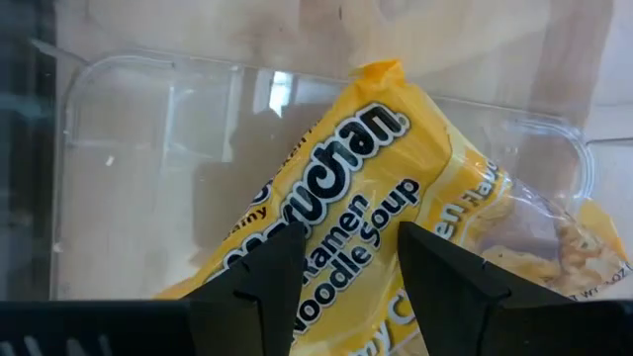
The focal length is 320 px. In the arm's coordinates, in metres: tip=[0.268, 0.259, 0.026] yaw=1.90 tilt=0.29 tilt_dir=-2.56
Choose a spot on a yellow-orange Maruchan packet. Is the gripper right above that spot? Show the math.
Yellow-orange Maruchan packet: at (383, 168)
Where the gripper would land: (348, 237)
Error right in the picture ≈ 0.010 m
Error up in the picture ≈ 0.024 m
Picture right, in the arm's axes = (cos(yaw), sin(yaw)) = (cos(1.90), sin(1.90)) = (-0.323, 0.946)
Picture up, in the arm's axes = (-sin(yaw), cos(yaw)) = (-0.946, -0.323)
Move = error right × picture right + error up × picture up = 0.010 × (-0.323, 0.946) + 0.024 × (-0.946, -0.323) = (-0.026, 0.002) m
Goal = tip + move = (0.268, 0.259) + (-0.026, 0.002) = (0.242, 0.261) m
Distance to move = √((-0.026)² + 0.002²) = 0.026 m
Lined up (within 0.02 m)? 0.026 ≥ 0.02, so no
